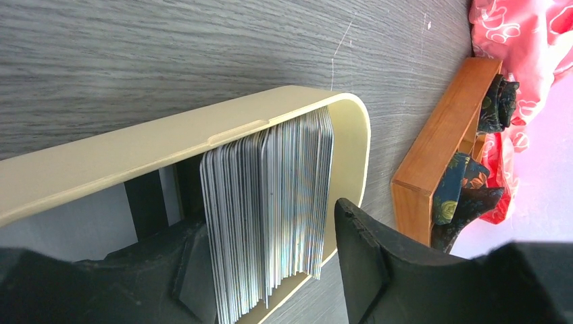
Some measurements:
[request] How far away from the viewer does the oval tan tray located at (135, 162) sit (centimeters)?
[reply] 7.7 centimeters.
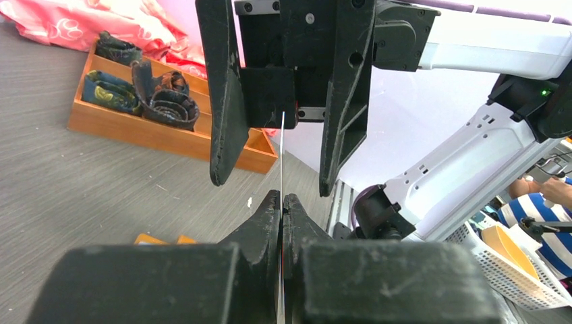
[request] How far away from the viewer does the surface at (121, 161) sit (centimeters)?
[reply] 41.7 centimeters.
